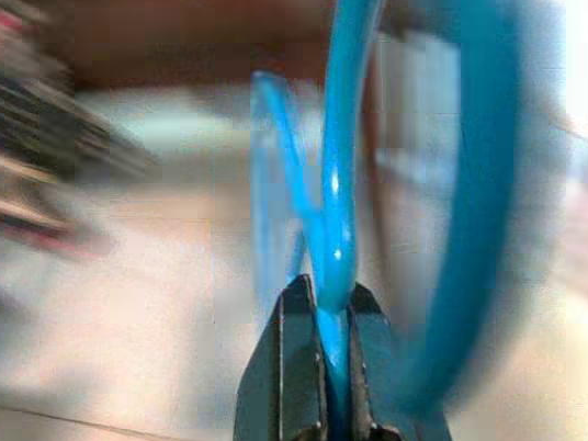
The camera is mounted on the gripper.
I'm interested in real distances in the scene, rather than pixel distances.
The distance from point [320, 337] to point [284, 422] is 1.8 cm.
Point [291, 369] and point [83, 411] sit about 97.2 cm from each other.
The camera sees point [341, 165] at a depth of 8.4 cm.
Comparing how far point [19, 434] and point [284, 422] are from the camera, the farther is point [19, 434].
Measured from the camera, the farther of point [83, 411] and point [291, 369] is point [83, 411].
From the viewpoint of this photo, point [157, 383] is 88.0 cm away.
The straight-line distance between point [341, 165] and point [19, 434] is 106.0 cm.
Point [320, 337] is at a depth of 7.9 cm.
